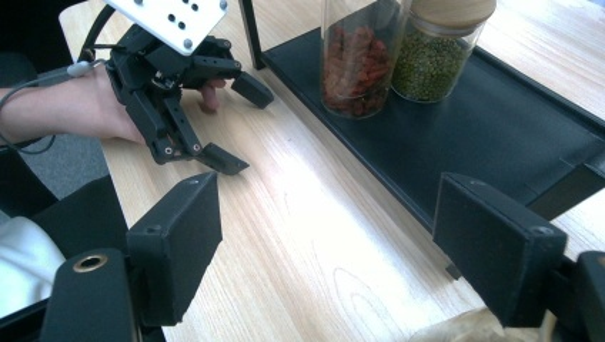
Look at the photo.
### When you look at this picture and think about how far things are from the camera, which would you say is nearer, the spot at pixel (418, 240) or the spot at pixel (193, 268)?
spot at pixel (193, 268)

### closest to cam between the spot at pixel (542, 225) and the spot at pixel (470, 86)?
spot at pixel (542, 225)

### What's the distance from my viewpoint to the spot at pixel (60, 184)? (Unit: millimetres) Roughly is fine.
1148

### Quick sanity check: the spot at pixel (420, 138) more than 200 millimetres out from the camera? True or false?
True

